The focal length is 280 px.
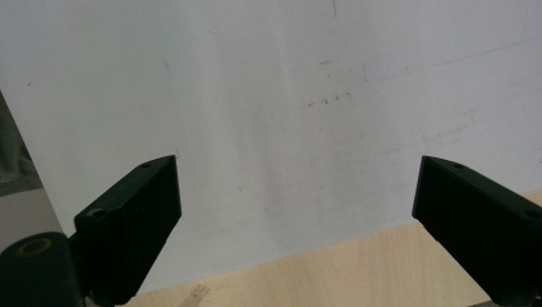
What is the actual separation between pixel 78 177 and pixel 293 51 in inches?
7.67

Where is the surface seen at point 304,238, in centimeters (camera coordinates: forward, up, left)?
(24.8, -7.6, -3.1)

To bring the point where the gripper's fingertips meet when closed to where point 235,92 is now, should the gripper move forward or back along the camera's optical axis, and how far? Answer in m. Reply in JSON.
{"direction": "forward", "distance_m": 0.102}

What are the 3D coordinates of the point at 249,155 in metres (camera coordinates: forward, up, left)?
(0.227, -0.002, 0.017)

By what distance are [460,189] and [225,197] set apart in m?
0.182

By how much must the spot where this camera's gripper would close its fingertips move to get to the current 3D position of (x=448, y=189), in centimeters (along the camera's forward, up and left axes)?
(-3.0, -0.4, -4.4)

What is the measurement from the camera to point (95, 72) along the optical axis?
202 mm

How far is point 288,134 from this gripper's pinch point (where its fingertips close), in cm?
11.6

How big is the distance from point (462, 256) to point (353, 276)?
211mm

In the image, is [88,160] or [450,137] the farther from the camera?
[450,137]

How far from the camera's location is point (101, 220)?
0.061m

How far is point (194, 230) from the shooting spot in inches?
9.34

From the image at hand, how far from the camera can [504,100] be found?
0.771 ft

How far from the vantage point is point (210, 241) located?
240 millimetres

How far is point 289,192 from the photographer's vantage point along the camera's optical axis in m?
0.237

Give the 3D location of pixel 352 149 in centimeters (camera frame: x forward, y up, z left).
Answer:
(23.3, 0.3, -6.8)

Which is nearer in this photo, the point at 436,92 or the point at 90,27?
the point at 90,27

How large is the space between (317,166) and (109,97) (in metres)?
0.171

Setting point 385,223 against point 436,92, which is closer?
point 436,92

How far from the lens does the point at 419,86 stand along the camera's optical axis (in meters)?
0.226

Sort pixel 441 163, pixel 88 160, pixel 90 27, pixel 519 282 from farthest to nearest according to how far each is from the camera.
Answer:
pixel 88 160 > pixel 90 27 > pixel 441 163 > pixel 519 282

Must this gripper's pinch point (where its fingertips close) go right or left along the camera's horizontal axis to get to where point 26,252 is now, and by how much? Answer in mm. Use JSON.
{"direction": "left", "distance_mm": 58}

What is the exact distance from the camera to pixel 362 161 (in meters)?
0.237

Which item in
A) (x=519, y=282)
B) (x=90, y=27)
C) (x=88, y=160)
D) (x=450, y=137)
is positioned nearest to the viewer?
(x=519, y=282)

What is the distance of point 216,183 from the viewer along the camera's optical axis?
0.230 metres

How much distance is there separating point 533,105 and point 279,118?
221 millimetres

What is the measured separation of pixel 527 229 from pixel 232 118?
0.611 ft
